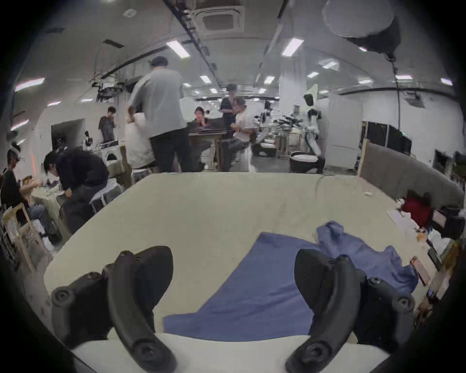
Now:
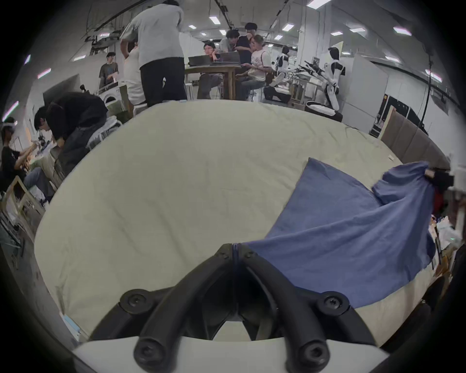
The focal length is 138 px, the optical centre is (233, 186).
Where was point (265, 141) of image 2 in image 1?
[229, 219]
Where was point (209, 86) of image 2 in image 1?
[199, 151]
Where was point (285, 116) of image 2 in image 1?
[255, 185]
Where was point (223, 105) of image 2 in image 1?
[204, 179]
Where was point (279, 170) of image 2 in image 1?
[232, 246]
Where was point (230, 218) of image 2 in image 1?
[191, 282]
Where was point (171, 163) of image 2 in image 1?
[157, 240]
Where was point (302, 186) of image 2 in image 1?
[248, 258]
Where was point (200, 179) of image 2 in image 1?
[175, 255]
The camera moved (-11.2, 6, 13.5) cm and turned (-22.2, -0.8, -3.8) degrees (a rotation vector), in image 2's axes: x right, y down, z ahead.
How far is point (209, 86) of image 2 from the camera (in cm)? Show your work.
Match in image 1: (199, 151)
Lens distortion: too large to triangulate
Depth by eye ~ 176.9 cm
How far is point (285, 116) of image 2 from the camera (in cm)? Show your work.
Match in image 1: (255, 185)
Lens distortion: too large to triangulate
Depth by eye ~ 62.8 cm
